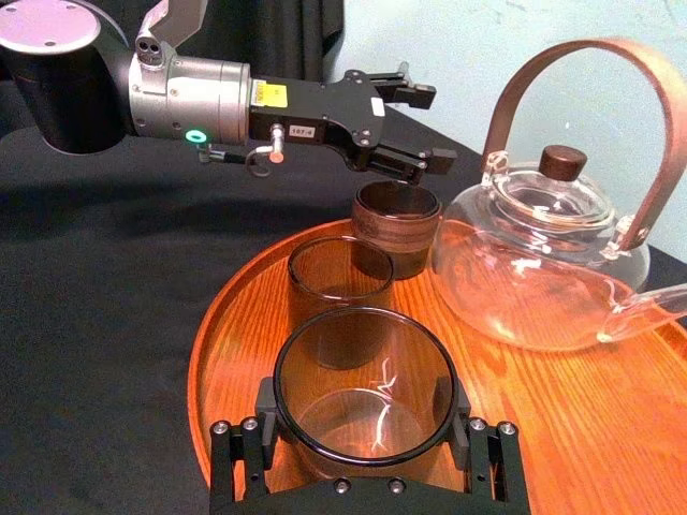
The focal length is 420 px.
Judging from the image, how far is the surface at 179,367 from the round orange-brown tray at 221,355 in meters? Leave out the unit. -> 0.027
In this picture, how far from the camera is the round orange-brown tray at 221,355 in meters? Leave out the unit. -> 0.273
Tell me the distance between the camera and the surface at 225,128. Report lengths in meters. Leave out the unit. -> 0.299
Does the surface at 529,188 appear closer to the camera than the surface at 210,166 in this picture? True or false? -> true
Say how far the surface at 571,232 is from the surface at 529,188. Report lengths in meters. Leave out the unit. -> 0.041
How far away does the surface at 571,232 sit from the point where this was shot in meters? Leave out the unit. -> 0.261
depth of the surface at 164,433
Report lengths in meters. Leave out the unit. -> 0.231
